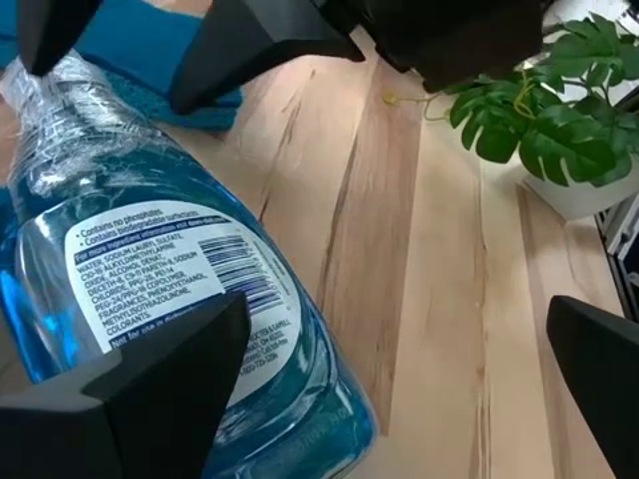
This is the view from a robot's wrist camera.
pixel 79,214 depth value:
11.9 cm.
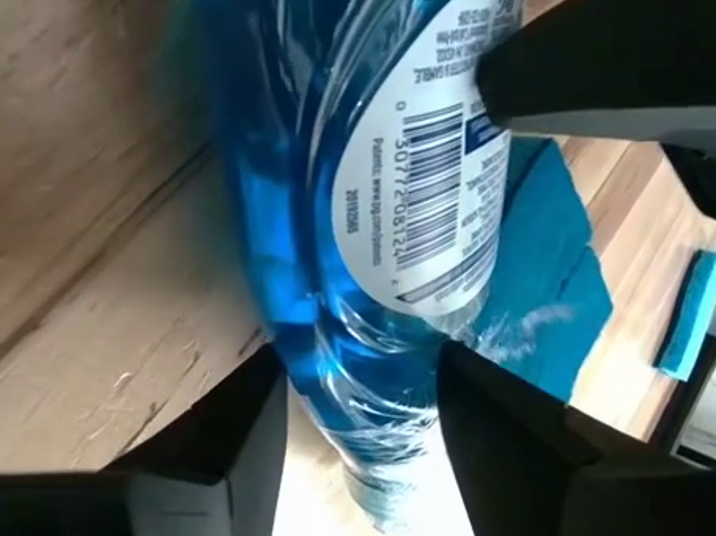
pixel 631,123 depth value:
8.6 cm.
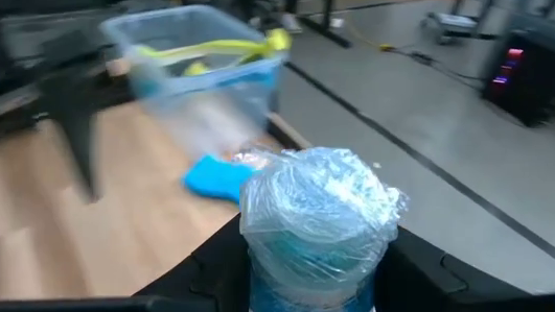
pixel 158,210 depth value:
44.3 cm.
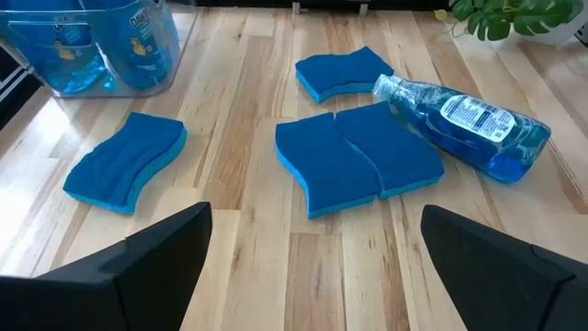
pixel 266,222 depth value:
25.6 cm.
